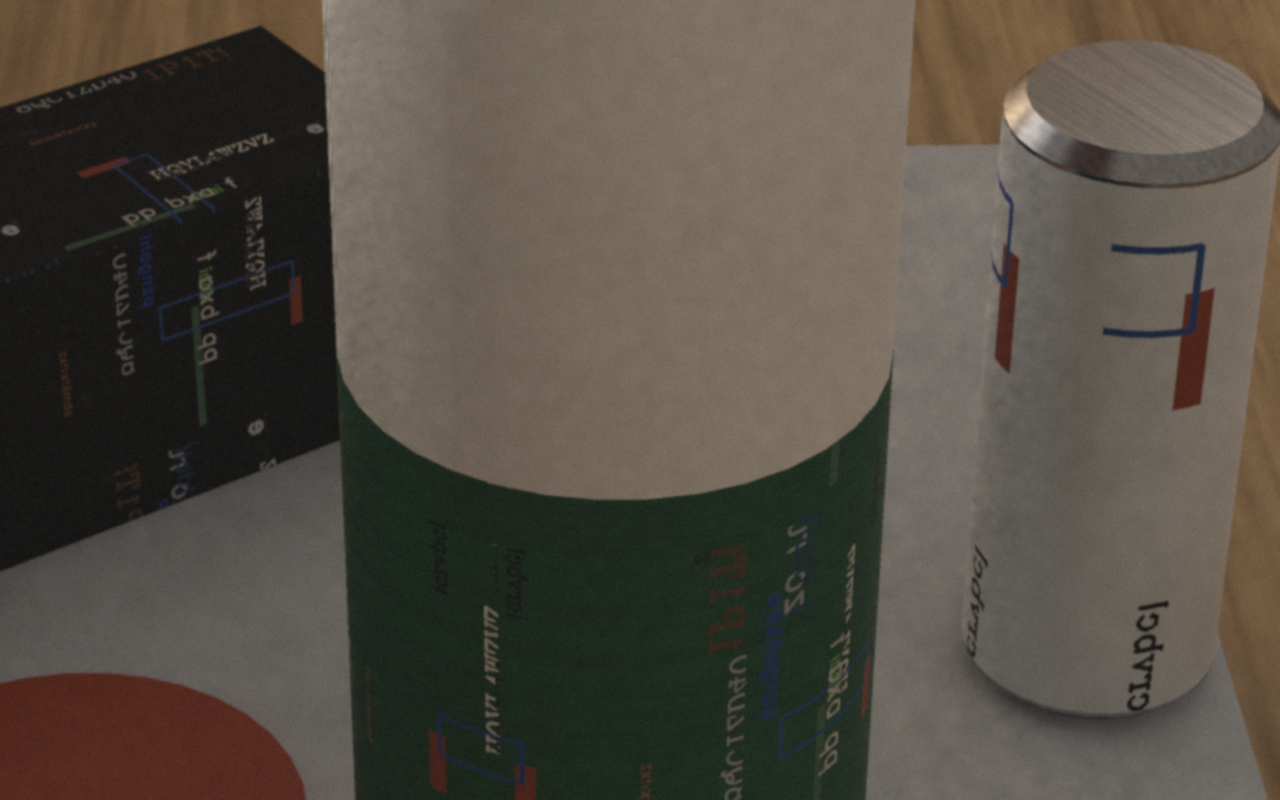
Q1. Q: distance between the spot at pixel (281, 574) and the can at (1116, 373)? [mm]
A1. Roughly 196 mm in a straight line.

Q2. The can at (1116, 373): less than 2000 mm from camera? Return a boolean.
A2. true

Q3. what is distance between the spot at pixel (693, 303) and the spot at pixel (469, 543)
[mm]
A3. approx 57 mm

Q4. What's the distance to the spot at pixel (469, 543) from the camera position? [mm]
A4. Estimated at 534 mm.

